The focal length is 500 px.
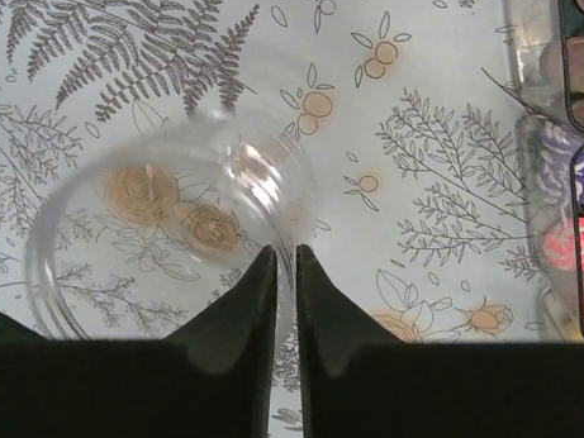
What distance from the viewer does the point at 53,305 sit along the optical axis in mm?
279

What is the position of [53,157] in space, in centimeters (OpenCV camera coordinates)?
(-12.0, -3.1, 24.7)

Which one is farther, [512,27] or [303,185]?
[303,185]

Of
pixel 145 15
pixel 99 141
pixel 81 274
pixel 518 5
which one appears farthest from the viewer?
pixel 81 274

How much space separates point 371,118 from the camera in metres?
0.219

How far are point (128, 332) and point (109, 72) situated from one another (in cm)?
14.1

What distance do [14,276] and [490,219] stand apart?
0.252m

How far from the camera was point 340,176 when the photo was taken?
230 mm

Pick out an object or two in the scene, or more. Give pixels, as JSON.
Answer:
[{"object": "clear round glass jar", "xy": [157, 219]}]

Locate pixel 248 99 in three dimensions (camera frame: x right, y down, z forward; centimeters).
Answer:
(-2.0, -5.4, 22.3)

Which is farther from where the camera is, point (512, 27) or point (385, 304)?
point (385, 304)

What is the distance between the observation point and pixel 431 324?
25.1 cm

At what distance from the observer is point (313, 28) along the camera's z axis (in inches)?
8.20

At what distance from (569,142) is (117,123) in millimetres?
201

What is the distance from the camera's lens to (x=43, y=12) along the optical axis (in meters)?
0.221

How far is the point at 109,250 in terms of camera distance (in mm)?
262

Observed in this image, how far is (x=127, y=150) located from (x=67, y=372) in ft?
0.723

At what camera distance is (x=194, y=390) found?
4.4 cm
